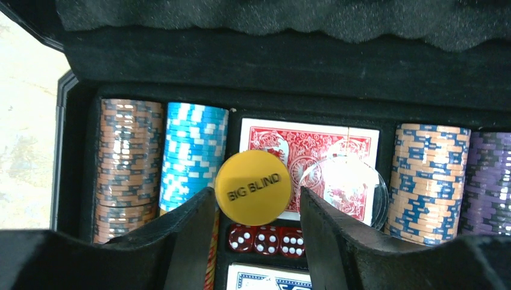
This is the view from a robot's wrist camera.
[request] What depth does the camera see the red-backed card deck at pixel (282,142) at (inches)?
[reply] 6.8 inches
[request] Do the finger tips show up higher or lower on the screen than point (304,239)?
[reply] Higher
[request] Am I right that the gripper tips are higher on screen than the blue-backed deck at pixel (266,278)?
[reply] Yes
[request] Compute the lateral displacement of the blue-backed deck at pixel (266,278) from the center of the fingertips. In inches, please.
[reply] Right 0.2 inches
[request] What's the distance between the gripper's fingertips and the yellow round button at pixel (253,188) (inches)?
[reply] 0.3 inches
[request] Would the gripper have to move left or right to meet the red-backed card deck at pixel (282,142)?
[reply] Right
